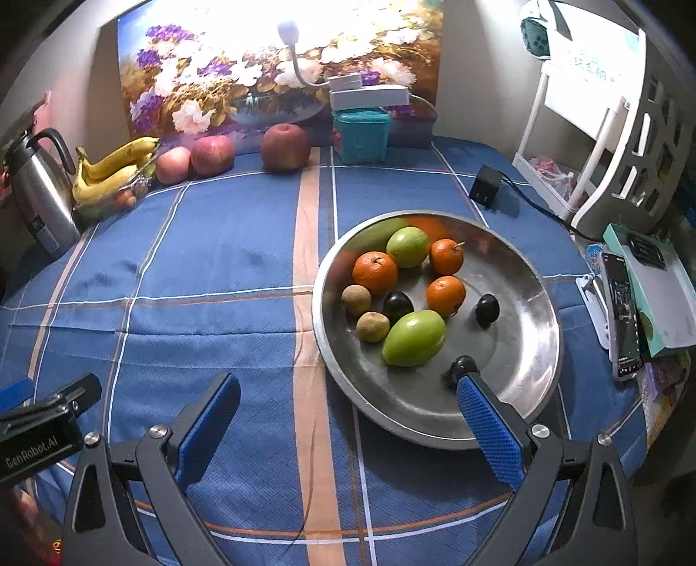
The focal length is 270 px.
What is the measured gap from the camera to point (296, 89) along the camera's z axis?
336mm

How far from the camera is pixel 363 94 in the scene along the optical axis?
299 mm

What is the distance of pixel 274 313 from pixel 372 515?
0.612ft

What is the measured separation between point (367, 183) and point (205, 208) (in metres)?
0.228

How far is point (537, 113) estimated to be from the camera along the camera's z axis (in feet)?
1.198

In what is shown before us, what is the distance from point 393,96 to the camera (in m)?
0.304

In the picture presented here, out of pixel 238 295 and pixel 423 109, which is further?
pixel 423 109

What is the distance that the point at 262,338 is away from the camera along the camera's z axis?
219 mm

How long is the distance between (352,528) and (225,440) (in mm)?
115

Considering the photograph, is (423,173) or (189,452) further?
(423,173)

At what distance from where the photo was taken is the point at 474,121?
0.446 metres

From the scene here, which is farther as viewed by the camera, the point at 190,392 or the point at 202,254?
the point at 202,254

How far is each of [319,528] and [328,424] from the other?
0.083 m

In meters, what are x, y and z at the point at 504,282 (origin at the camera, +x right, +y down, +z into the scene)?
(0.171, -0.018, 0.252)

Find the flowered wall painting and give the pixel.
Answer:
[278,65]

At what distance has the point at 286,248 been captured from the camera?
10.70 inches

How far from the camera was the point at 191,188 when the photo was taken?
13.70 inches

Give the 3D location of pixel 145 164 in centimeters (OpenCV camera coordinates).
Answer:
(-34.5, -23.2, 31.7)
